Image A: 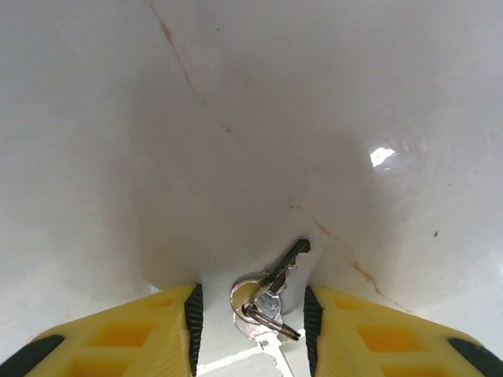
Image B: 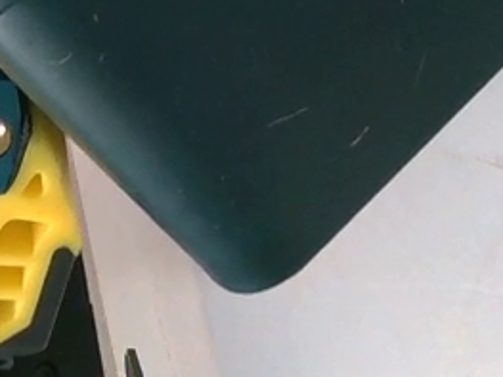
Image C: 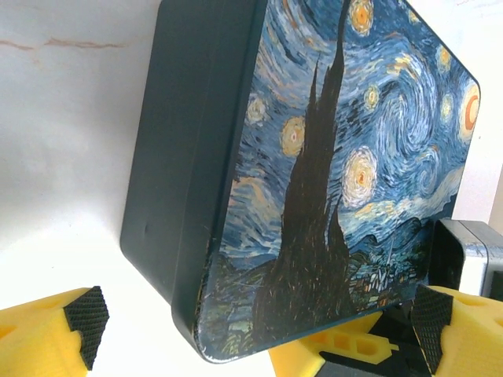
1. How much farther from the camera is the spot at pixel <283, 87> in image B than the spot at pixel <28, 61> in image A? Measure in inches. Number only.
0.9
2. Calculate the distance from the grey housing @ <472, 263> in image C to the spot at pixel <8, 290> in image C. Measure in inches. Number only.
7.4
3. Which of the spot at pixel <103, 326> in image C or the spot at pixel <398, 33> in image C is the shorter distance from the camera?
spot at pixel <103, 326> in image C
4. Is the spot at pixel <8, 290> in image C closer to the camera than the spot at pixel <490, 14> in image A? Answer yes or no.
no
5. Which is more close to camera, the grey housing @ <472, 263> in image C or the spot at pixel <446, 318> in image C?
spot at pixel <446, 318> in image C
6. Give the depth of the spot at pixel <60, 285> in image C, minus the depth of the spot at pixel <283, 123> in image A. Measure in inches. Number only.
2.1
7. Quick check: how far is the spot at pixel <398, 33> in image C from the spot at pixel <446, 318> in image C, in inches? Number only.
4.0
